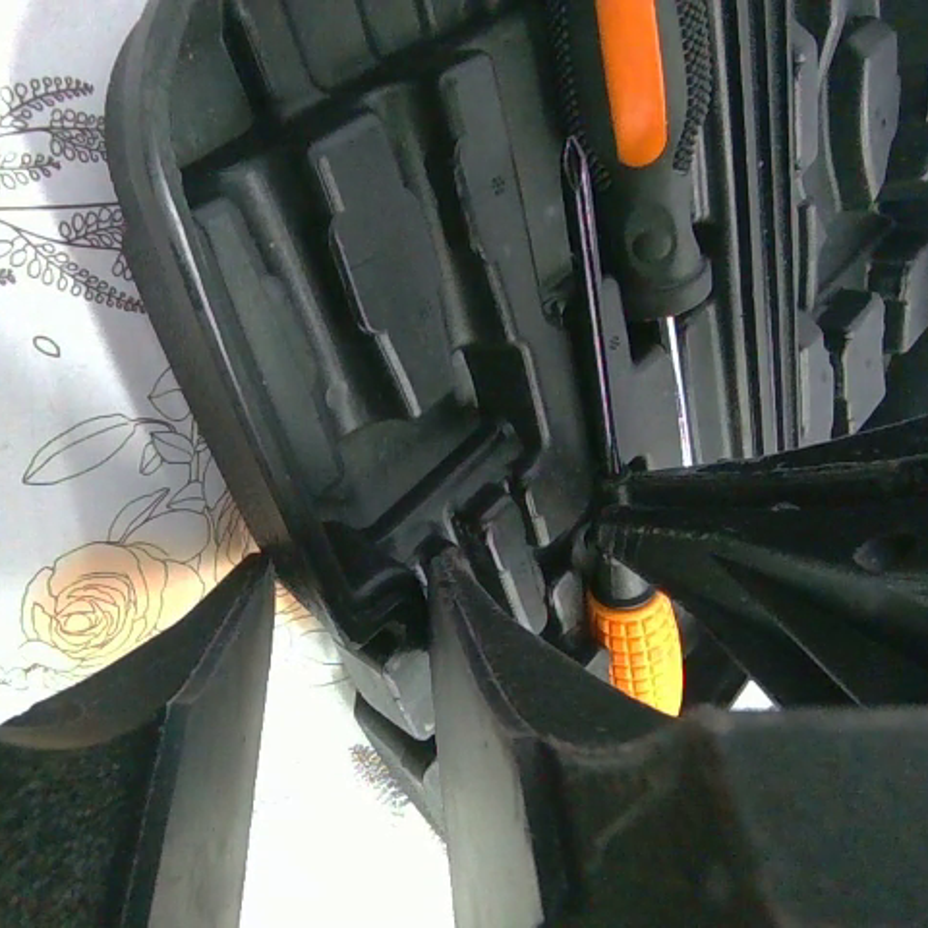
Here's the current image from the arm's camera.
Question: A rangefinder aimed at the orange-and-black handle @ column 635, row 62 accidentally measured the small screwdriver @ column 635, row 627 instead. Is the resulting reading for the orange-and-black handle @ column 635, row 62 too low or too high?
Answer: too high

Question: Relative to the orange-and-black handle @ column 635, row 62, does the gripper go toward or away from it when sliding slightly right in the camera's view?
Answer: toward

Question: Which direction, left or right, do you sweep the small screwdriver @ column 635, row 627 to get it farther from the gripper, as the camera sees it?
Answer: right

